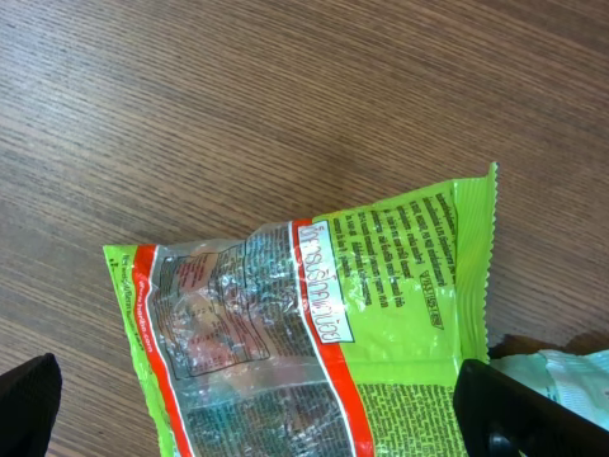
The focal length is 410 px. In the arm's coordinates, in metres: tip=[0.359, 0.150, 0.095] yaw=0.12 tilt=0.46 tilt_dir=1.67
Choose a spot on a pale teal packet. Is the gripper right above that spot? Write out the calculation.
Pale teal packet: at (604, 394)
Where the gripper would land: (256, 324)
Error right in the image ~ 0.149 m
Error up in the image ~ -0.033 m
Image right, in the arm's axes = (cos(yaw), sin(yaw)) = (cos(0.12), sin(0.12)) = (0.993, 0.120)
Image up, in the arm's axes = (-sin(yaw), cos(yaw)) = (-0.120, 0.993)
Move = error right * image right + error up * image up = 0.149 * (0.993, 0.120) + (-0.033) * (-0.120, 0.993) = (0.152, -0.015) m
Goal = tip + move = (0.359, 0.150) + (0.152, -0.015) = (0.511, 0.135) m
Length of the move = sqrt(0.152**2 + (-0.015)**2) = 0.153 m
Lined up (within 0.02 m)? 0.153 >= 0.02, so no
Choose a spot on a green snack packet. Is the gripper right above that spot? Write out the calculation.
Green snack packet: at (325, 331)
Where the gripper would land: (256, 324)
Error right in the image ~ 0.025 m
Error up in the image ~ -0.001 m
Image right, in the arm's axes = (cos(yaw), sin(yaw)) = (cos(0.12), sin(0.12)) = (0.993, 0.120)
Image up, in the arm's axes = (-sin(yaw), cos(yaw)) = (-0.120, 0.993)
Move = error right * image right + error up * image up = 0.025 * (0.993, 0.120) + (-0.001) * (-0.120, 0.993) = (0.025, 0.002) m
Goal = tip + move = (0.359, 0.150) + (0.025, 0.002) = (0.384, 0.152) m
Length of the move = sqrt(0.025**2 + 0.002**2) = 0.025 m
Lined up (within 0.02 m)? 0.025 >= 0.02, so no
